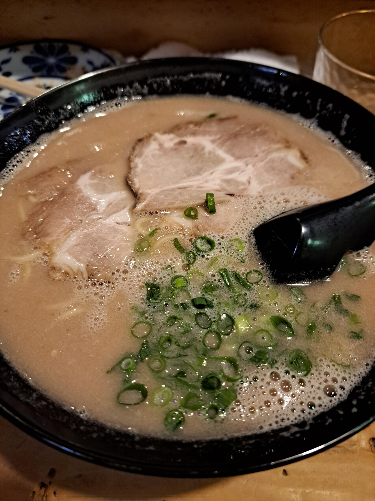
Query: Along the viewing direction, how far away is pixel (21, 205)? Use centimeters. Roughly is fine. Number only.
Result: 23
Query: Along the viewing direction, how far away is the sliced chashu pork located at (211, 164)? Use centimeters. Roughly is fine. Number only.
Result: 24
Query: Along the viewing direction, how far away is pixel (217, 136)? Use centimeters. Roughly is fine. Number only.
Result: 25
Query: Along the viewing direction, how far away is the chopped green onion located at (132, 395)? Use centimeters. Roughly is fine. Number only.
Result: 19
